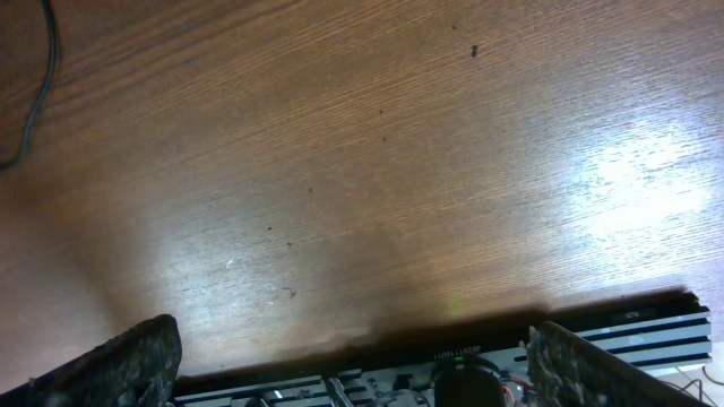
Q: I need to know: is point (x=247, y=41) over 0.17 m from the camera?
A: Yes.
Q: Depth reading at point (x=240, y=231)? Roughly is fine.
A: Around 0.34 m.
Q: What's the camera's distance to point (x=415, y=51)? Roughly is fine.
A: Around 0.25 m.
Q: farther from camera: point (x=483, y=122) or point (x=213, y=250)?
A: Point (x=213, y=250).
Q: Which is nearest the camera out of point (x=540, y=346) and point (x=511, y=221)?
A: Point (x=540, y=346).
